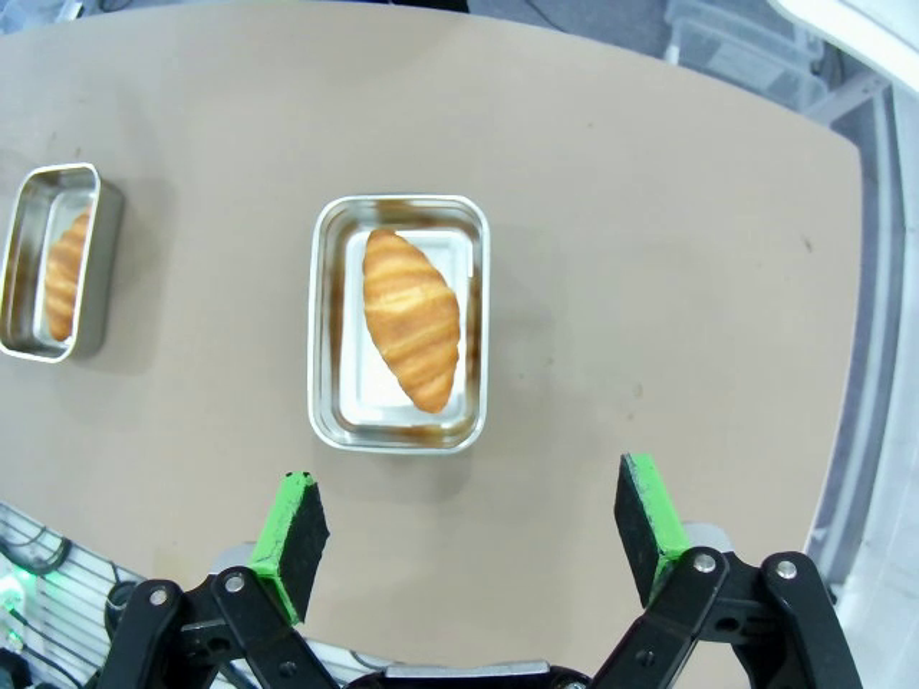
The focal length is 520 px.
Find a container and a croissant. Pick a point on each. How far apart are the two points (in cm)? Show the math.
Container: at (362, 409), depth ≈ 41.6 cm
Croissant: at (409, 302), depth ≈ 36.6 cm
Gap across the image ≈ 9.3 cm
Depth gap = 41.6 − 36.6 = 5.0 cm
Straight-line distance = √(gap across the image² + depth gap²) = √(9.3² + 5.0²) = 10.6 cm
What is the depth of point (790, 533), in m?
0.412
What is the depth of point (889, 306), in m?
1.299
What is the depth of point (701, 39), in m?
1.265
